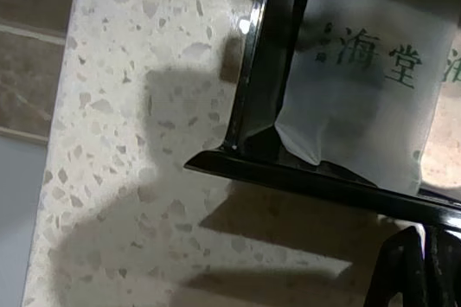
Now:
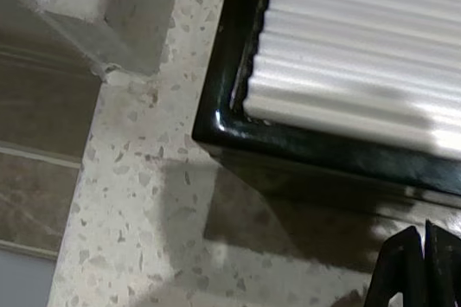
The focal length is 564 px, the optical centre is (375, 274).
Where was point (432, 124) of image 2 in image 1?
out of view
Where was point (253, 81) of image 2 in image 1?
out of view
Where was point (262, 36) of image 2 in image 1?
out of view
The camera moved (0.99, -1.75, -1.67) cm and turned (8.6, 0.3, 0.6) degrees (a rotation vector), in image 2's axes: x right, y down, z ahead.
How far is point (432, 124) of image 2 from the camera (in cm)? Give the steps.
Match in image 1: out of view, so can't triangulate
Depth by eye ≈ 11.3 cm
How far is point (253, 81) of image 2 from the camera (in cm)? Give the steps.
Match in image 1: out of view, so can't triangulate
Depth by eye ≈ 11.3 cm
